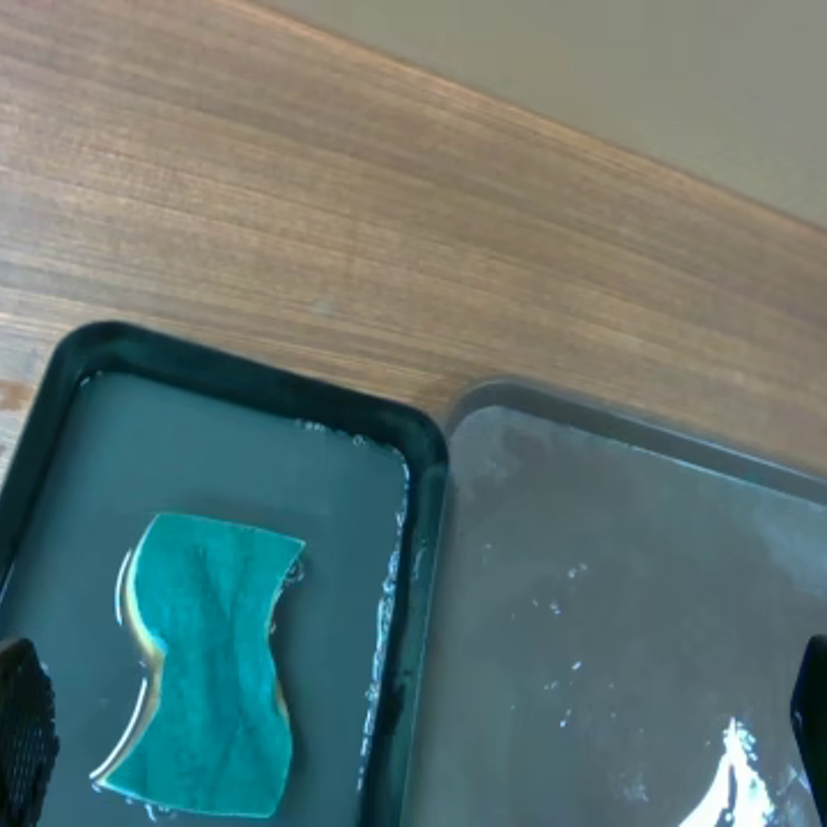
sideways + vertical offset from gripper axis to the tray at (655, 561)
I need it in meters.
right by 0.14 / down by 0.20
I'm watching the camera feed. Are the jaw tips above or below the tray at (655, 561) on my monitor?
below
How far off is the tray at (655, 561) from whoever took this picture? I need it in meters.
0.44
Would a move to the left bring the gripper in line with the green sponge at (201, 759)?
yes
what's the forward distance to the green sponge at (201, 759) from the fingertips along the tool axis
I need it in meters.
0.13
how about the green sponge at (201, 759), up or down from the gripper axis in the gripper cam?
down
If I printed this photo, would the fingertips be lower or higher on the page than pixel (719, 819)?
higher
